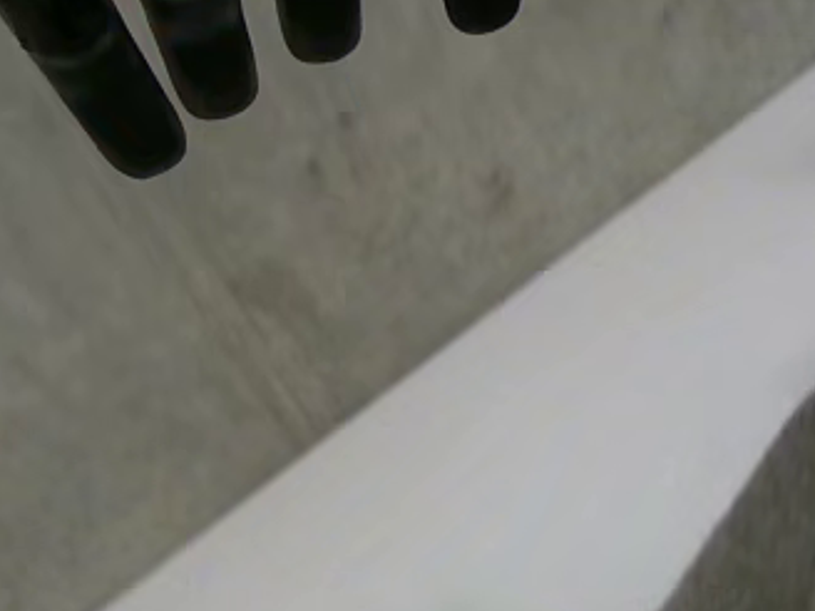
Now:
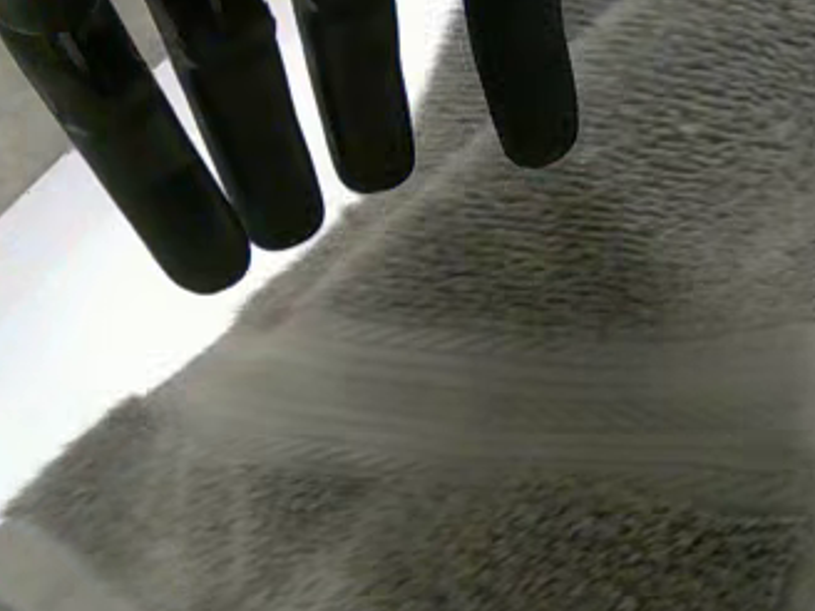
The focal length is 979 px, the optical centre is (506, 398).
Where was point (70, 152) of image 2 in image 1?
[265, 488]
